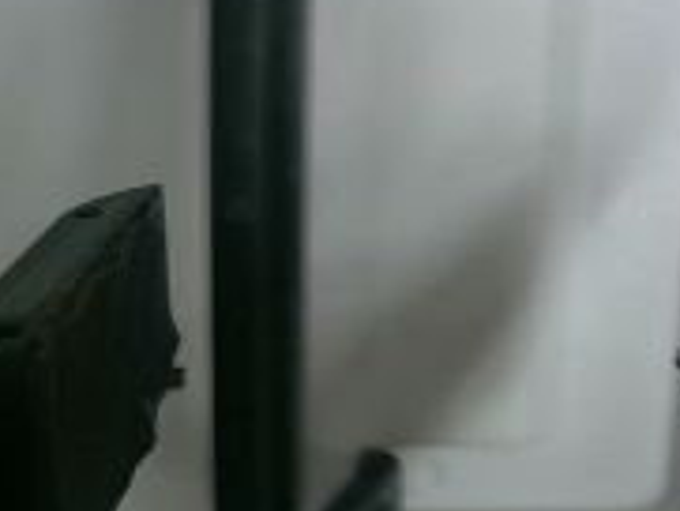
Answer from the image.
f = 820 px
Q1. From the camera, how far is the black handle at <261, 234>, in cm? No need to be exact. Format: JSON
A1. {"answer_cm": 9}

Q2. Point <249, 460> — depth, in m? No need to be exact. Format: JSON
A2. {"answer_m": 0.09}

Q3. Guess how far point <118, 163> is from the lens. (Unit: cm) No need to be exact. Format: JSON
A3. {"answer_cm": 12}

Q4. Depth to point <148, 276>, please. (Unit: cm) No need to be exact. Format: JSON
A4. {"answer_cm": 10}

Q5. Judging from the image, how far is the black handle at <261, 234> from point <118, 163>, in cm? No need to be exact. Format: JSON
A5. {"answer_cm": 4}

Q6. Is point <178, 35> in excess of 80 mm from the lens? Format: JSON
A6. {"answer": true}

